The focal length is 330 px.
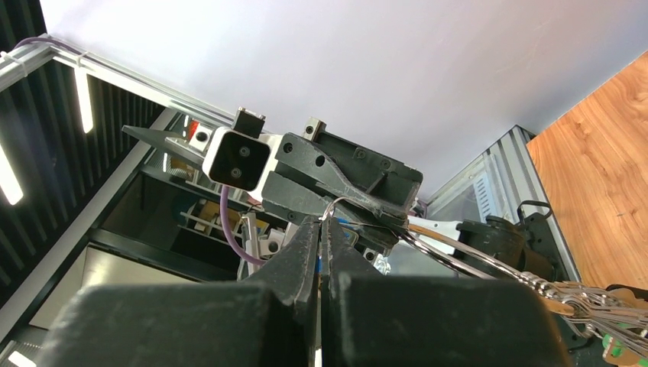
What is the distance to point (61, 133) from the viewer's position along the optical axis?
2.834 m

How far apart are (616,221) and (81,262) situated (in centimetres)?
441.9

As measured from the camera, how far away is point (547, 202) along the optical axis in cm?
51.6

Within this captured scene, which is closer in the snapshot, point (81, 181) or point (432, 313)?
point (432, 313)

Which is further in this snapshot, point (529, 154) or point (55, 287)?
point (55, 287)

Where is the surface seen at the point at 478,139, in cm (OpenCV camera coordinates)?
(33.5, -8.9, 69.2)

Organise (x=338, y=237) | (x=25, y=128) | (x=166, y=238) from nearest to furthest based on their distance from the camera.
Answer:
1. (x=338, y=237)
2. (x=25, y=128)
3. (x=166, y=238)

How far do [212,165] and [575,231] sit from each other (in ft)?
1.616

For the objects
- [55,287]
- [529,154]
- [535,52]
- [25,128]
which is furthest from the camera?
[55,287]

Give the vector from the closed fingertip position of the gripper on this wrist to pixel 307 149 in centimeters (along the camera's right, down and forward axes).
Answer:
(-0.3, -3.9, 6.8)

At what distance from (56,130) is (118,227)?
154.7cm

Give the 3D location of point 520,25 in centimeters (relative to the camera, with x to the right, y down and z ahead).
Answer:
(31.7, -24.8, 51.5)

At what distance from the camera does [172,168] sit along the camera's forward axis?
426.2 cm

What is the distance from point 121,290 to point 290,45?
63.3cm

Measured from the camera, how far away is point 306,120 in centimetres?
73.4

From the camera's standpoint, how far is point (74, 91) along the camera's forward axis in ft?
9.148

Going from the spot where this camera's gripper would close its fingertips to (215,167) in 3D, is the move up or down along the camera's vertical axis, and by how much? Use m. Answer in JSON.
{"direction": "up", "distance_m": 0.029}

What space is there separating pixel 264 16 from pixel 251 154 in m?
0.417

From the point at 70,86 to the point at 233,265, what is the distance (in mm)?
2620

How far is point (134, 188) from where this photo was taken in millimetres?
4140

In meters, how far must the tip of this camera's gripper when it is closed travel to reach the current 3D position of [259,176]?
0.128

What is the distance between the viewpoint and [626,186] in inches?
16.41

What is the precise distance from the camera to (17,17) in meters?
1.995

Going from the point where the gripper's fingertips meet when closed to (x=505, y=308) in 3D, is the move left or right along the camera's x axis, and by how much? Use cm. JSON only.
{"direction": "right", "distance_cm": 2.4}

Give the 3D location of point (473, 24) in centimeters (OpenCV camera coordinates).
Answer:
(24.7, -25.5, 52.6)

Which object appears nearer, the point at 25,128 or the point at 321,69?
the point at 321,69

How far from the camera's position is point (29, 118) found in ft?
7.986
